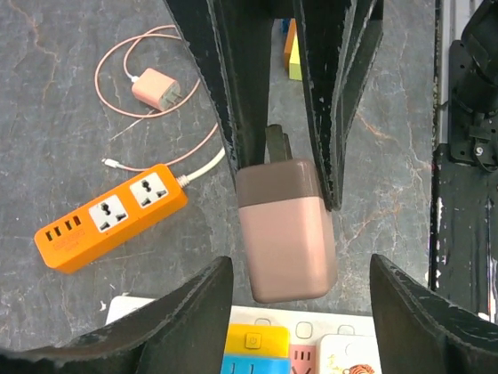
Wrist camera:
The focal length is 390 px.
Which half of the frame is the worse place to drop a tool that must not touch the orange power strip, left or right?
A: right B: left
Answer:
B
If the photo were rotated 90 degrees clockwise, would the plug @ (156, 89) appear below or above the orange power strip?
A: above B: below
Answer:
B
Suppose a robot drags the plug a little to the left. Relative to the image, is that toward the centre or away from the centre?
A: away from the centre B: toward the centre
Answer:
A
